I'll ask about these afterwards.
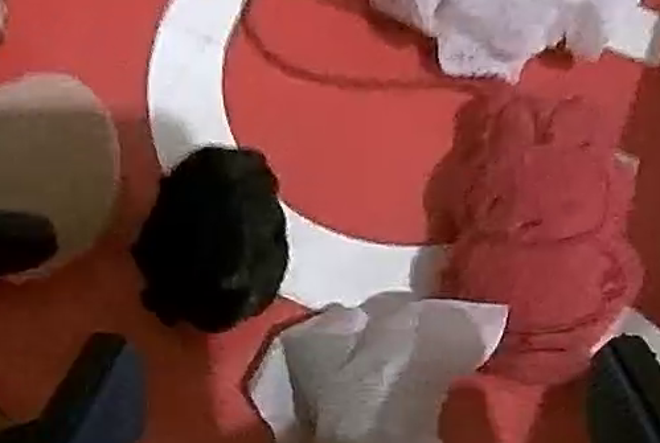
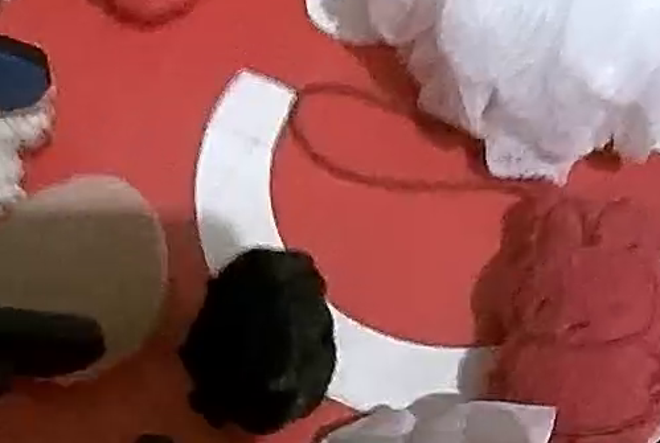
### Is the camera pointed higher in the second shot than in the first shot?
yes

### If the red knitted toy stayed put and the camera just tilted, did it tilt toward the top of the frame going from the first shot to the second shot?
yes

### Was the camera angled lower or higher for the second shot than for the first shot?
higher

